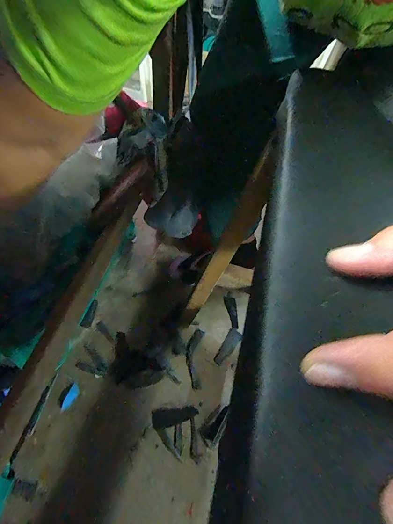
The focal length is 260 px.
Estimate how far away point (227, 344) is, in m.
0.63
